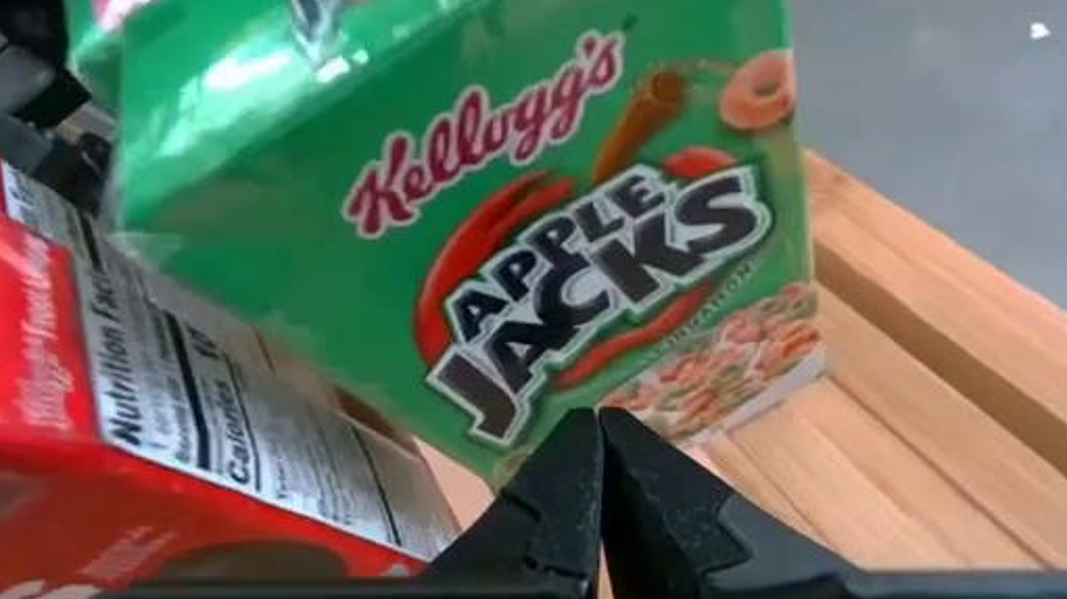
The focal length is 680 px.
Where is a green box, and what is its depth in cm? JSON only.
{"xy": [458, 153], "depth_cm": 7.5}
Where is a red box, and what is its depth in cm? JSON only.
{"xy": [88, 462], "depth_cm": 7.3}
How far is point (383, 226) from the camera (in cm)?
7.8
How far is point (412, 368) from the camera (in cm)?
9.9
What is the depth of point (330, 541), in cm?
10.6
